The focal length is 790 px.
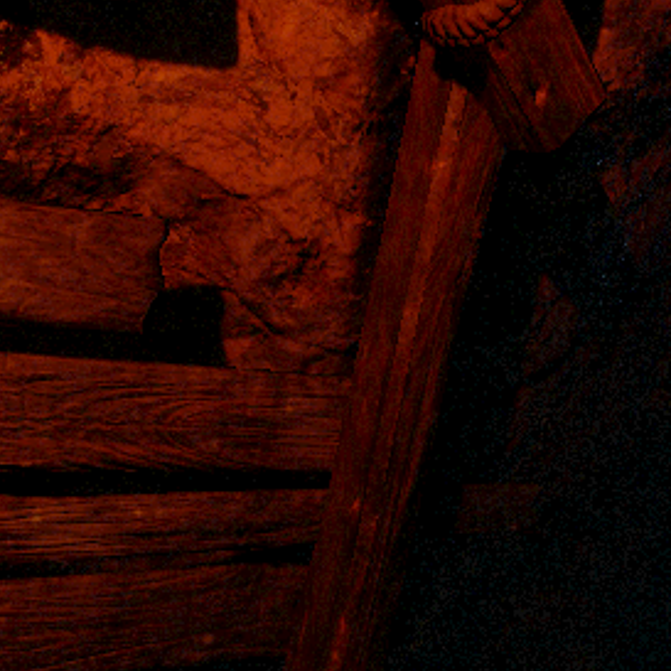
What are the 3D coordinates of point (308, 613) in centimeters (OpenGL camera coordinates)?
(-5, -64, -188)

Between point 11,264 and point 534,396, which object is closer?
point 11,264

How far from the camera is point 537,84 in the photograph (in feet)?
4.71

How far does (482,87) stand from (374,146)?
46cm

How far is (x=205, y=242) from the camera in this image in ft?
6.71

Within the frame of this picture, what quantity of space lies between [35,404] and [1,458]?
0.41 feet

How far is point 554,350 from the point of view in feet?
8.38

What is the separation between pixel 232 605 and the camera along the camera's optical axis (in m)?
1.96

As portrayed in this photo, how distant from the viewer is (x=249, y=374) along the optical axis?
5.99 ft

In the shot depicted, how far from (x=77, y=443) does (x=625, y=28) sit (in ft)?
5.85

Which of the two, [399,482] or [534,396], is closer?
[399,482]

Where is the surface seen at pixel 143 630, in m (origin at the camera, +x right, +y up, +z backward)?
(-0.42, -0.66, -1.88)

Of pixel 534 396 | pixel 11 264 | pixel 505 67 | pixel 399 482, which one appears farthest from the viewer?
pixel 534 396

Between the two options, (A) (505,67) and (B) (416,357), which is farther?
(B) (416,357)

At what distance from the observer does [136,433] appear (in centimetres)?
175

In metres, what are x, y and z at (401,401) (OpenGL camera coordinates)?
(0.15, -0.14, -1.66)

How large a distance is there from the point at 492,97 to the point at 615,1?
876 mm

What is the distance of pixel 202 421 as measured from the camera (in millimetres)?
1808

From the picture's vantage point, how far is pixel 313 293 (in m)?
2.09

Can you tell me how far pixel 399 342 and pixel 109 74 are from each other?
0.92 meters

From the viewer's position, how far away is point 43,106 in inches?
71.8

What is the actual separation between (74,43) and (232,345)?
2.74ft

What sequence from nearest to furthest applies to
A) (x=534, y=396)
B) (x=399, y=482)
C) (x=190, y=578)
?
(x=399, y=482)
(x=190, y=578)
(x=534, y=396)
